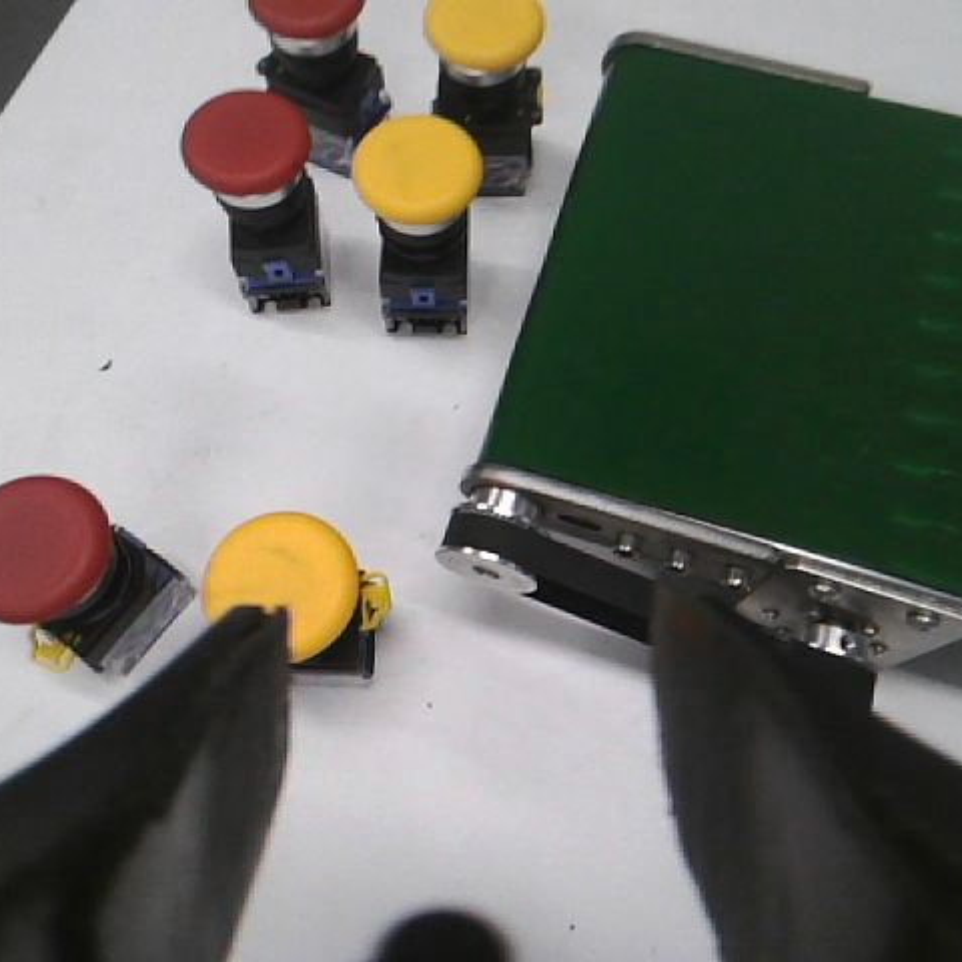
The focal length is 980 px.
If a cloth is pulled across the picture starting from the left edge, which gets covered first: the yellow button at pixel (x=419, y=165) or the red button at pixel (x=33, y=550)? The red button.
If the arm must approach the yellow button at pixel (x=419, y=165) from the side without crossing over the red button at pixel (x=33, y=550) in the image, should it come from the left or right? Right.
